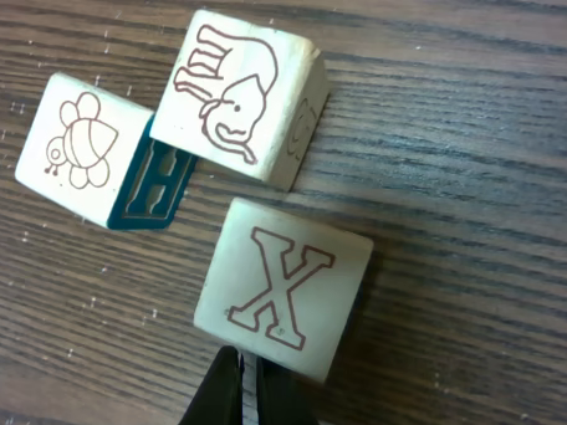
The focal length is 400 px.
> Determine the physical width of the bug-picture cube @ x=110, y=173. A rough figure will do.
3 cm
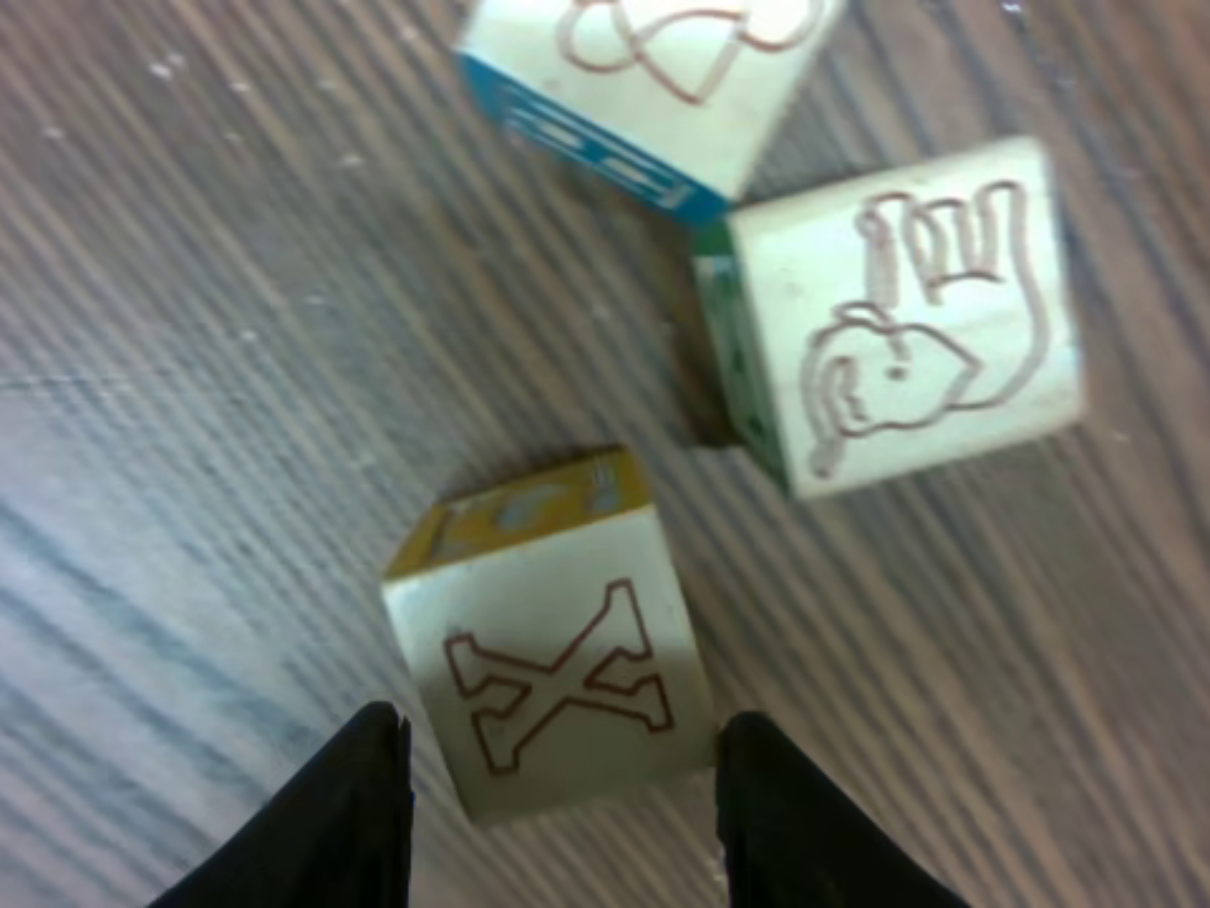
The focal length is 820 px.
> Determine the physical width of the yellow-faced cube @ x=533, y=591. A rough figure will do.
3 cm
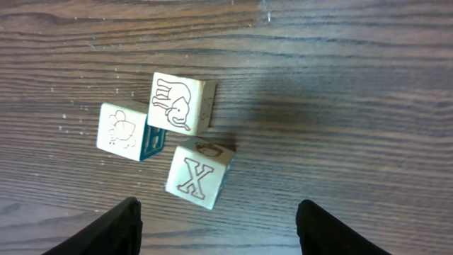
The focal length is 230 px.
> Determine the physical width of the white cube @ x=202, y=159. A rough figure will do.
3 cm
